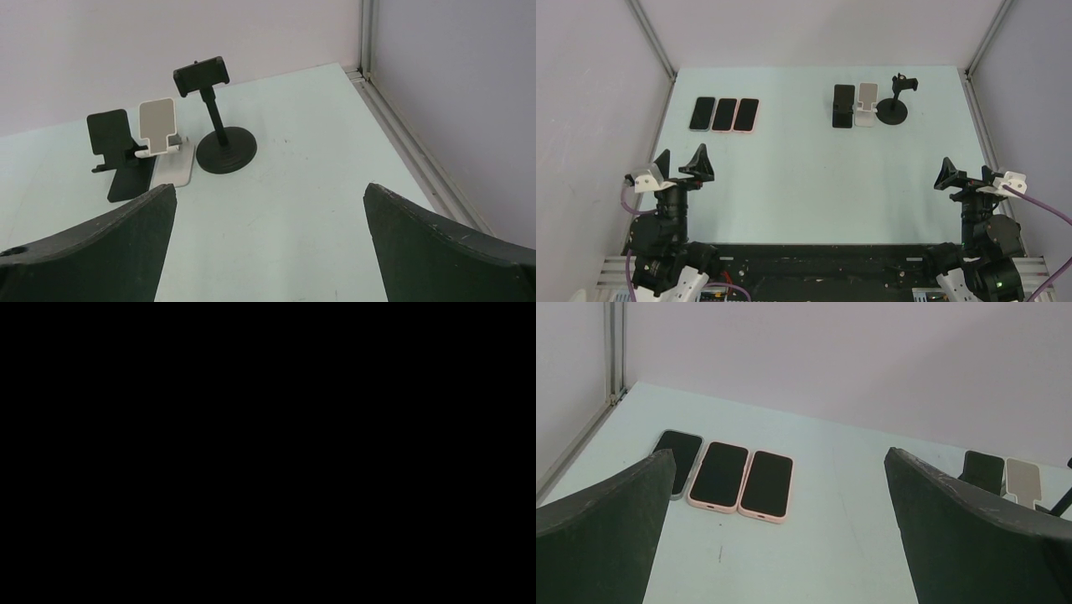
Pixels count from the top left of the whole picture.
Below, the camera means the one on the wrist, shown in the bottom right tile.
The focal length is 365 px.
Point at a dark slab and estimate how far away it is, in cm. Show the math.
Location: (984, 470)
Opposite edges: (963, 466), (1001, 477)
Size in pixels = √((1001 - 963)² + (477 - 466)²) = 40 px
Real size ≈ 6.8 cm
Depth = focal length · real size / size in pixels = 365 · 6.8 / 40 = 62.0 cm
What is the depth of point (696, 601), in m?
0.416
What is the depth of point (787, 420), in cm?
78.5
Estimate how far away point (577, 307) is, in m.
0.574
